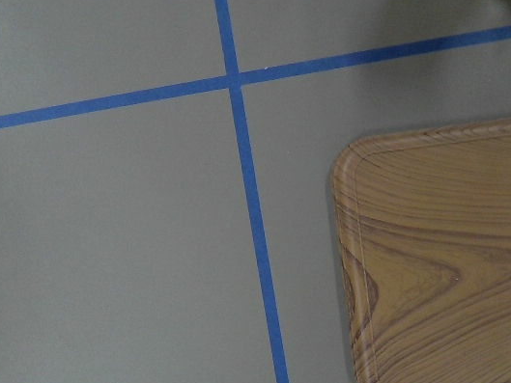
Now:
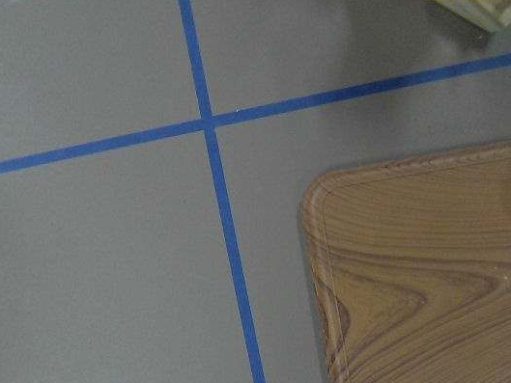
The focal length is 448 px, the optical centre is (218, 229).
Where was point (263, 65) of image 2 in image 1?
[296, 18]
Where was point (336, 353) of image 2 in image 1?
[362, 329]
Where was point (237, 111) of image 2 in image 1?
[266, 68]
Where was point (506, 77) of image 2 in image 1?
out of view
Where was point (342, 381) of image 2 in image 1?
[366, 358]
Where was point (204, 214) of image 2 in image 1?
[227, 179]
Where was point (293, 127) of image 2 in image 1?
[325, 88]
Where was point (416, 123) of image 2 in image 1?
[457, 89]
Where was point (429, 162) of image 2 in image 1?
[470, 130]
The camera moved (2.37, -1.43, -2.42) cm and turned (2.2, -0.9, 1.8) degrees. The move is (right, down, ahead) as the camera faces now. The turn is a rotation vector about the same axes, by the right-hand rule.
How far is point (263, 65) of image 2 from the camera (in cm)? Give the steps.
Match in image 1: (296, 18)
Lens distortion: small
Corrected for the turn = (296, 18) rotated by (-2.2, 0.9, -1.8) degrees = (296, 36)
Shift in x = 296 - 263 = 33 px
Pixels from centre = 296 - 218 = 78 px
Depth = (focal length * move right - pixels from centre * move ahead) / shift = (448 * 2.37 - 78 * (-2.42)) / 33 = (1061.76 - (-188.76)) / 33 = 1250.52 / 33 = 37.9 cm
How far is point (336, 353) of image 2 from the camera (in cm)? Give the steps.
Match in image 1: (362, 329)
Lens distortion: small
Corrected for the turn = (362, 329) rotated by (-2.2, 0.9, -1.8) degrees = (375, 343)
Shift in x = 375 - 336 = 39 px
Pixels from centre = 375 - 218 = 157 px
Depth = (focal length * move right - pixels from centre * move ahead) / shift = (448 * 2.37 - 157 * (-2.42)) / 39 = (1061.76 - (-379.94)) / 39 = 1441.7 / 39 = 37.0 cm
